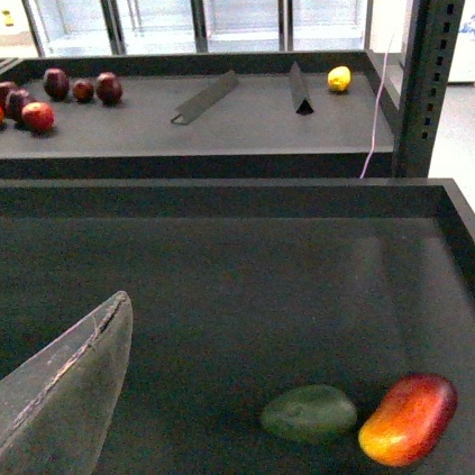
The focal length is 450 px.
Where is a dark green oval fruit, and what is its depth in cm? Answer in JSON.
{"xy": [309, 414], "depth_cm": 45.3}
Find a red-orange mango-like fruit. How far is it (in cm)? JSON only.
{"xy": [409, 419], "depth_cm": 44.2}
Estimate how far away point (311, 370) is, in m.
0.540
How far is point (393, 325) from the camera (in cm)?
60.5
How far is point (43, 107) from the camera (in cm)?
113.3
